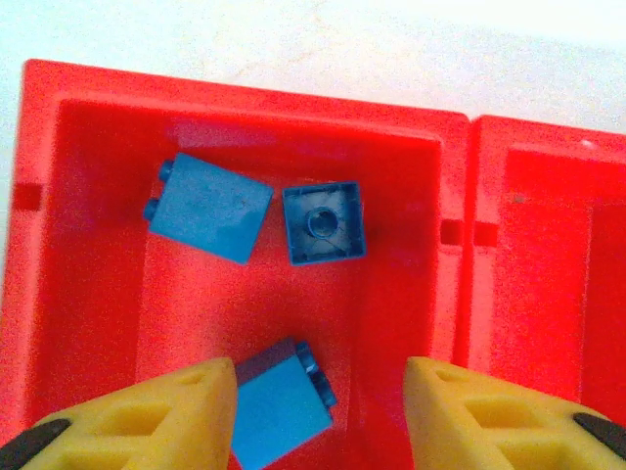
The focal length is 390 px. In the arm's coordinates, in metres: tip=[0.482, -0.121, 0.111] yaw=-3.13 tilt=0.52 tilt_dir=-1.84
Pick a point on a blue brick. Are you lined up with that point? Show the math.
Blue brick: at (211, 210)
Spot straight below the gripper: (291, 320)
Gap right in the image: about -0.031 m
Gap up in the image: about 0.047 m
Image right, in the arm's axes = (cos(yaw), sin(yaw)) = (cos(-3.13), sin(-3.13)) = (-1.000, -0.012)
Image up, in the arm's axes = (-sin(yaw), cos(yaw)) = (0.012, -1.000)
Move = gap right * image right + gap up * image up = -0.031 * (-1.000, -0.012) + 0.047 * (0.012, -1.000) = (0.032, -0.047) m
Target = tip + move = (0.482, -0.121) + (0.032, -0.047) = (0.514, -0.168) m
Length of the move = sqrt(0.032^2 + (-0.047)^2) = 0.057 m
Lined up (within 0.02 m)? 0.057 >= 0.02, so no
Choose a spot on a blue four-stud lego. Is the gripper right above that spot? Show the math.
Blue four-stud lego: at (286, 397)
Spot straight below the gripper: (291, 320)
Gap right in the image: about -0.005 m
Gap up in the image: about -0.024 m
Image right, in the arm's axes = (cos(yaw), sin(yaw)) = (cos(-3.13), sin(-3.13)) = (-1.000, -0.012)
Image up, in the arm's axes = (-sin(yaw), cos(yaw)) = (0.012, -1.000)
Move = gap right * image right + gap up * image up = -0.005 * (-1.000, -0.012) + (-0.024) * (0.012, -1.000) = (0.005, 0.024) m
Target = tip + move = (0.482, -0.121) + (0.005, 0.024) = (0.487, -0.097) m
Length of the move = sqrt(0.005^2 + 0.024^2) = 0.025 m
Lined up (within 0.02 m)? 0.025 >= 0.02, so no
